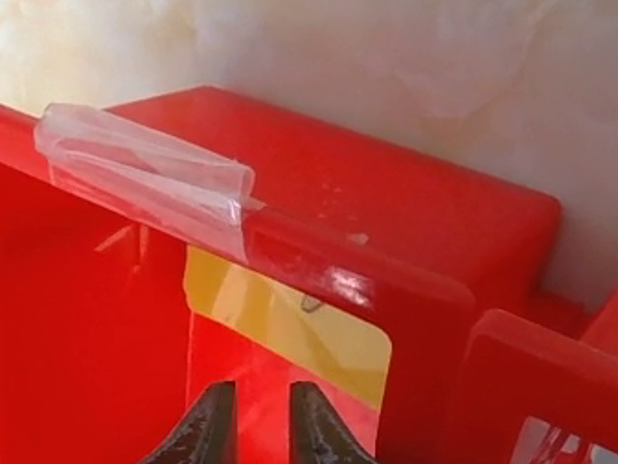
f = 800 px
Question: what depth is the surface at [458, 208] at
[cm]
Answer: 16.0 cm

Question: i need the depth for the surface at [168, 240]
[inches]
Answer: 8.7 in

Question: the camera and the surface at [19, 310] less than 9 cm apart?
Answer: nope

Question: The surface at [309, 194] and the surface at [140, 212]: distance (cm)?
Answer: 3.6 cm

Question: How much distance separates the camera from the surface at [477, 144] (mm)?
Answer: 182 mm

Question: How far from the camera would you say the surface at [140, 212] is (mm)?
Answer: 133 mm

